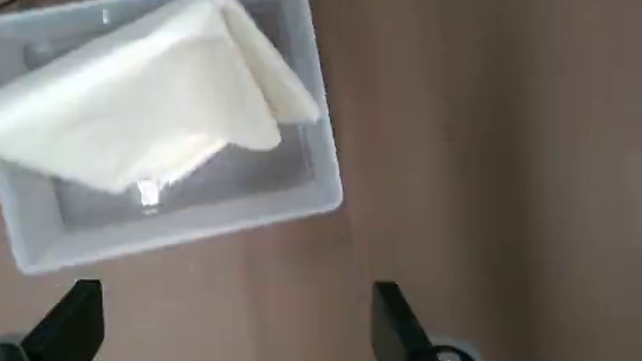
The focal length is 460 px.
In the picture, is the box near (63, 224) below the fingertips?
No.
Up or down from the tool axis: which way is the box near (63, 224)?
Shift down.
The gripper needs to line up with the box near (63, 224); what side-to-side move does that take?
Something like 22.8 cm to the left.
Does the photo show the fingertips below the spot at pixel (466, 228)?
Yes.
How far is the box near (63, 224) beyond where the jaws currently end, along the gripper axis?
35.1 cm forward.
